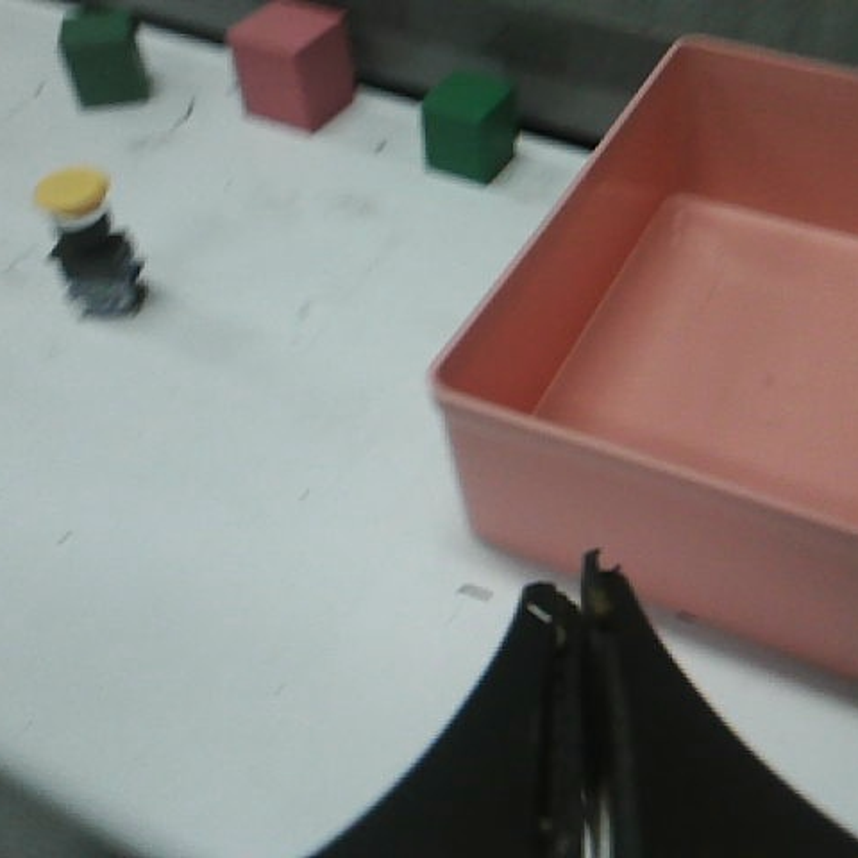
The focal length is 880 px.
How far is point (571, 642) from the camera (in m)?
0.094
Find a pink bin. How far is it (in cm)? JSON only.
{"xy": [771, 367], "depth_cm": 49.4}
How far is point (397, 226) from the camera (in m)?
0.583
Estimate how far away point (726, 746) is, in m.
0.075
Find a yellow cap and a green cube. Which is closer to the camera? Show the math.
Yellow cap: pixel (72, 192), depth ≈ 46.6 cm
Green cube: pixel (469, 111), depth ≈ 58.0 cm
Comparison: 46.6 < 58.0
Closer: yellow cap
